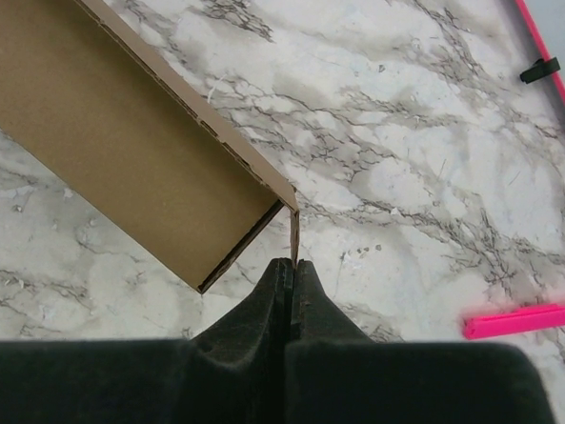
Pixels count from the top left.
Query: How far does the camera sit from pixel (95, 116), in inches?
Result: 6.6 in, roughly.
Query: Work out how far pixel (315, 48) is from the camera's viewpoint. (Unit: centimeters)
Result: About 36.9 cm from the camera.
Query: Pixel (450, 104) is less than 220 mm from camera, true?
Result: no
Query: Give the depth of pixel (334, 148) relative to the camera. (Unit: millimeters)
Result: Close to 372 mm.
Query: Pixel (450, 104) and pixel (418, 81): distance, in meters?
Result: About 0.039 m, straight-line.
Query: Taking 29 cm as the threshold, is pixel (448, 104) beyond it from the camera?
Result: yes
